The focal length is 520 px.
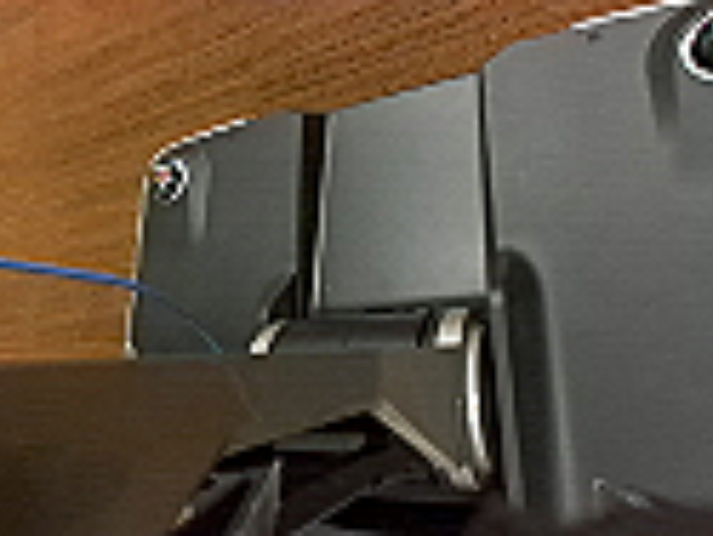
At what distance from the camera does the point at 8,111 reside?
1.149 m

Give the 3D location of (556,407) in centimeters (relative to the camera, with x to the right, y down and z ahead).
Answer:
(13.9, 9.7, 35.8)

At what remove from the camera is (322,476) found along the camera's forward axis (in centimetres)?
23.9

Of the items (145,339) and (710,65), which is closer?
(710,65)

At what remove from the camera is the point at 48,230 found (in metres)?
1.076

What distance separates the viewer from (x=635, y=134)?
1.246 ft

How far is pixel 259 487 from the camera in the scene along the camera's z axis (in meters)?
0.135

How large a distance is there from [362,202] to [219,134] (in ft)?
0.638

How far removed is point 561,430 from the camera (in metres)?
0.354

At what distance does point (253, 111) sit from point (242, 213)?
1.176 feet

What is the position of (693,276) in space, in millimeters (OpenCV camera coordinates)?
(229, 6, 350)

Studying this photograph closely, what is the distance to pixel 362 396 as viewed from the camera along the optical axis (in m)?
0.242

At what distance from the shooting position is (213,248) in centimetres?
56.0

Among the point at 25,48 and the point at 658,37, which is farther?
the point at 25,48

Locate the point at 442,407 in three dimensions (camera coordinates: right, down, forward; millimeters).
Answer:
(52, 84, 310)

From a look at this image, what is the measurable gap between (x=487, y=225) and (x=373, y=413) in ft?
0.753

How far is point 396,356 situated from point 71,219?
3.221 feet

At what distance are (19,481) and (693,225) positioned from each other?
0.398 meters

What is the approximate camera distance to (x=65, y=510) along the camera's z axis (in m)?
0.114

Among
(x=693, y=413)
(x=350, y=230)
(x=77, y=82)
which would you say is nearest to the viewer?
(x=693, y=413)

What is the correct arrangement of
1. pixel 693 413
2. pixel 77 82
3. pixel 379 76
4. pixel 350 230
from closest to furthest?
pixel 693 413, pixel 350 230, pixel 379 76, pixel 77 82

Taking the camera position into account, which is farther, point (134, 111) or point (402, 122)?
point (134, 111)

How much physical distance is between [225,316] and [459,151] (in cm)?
28.5
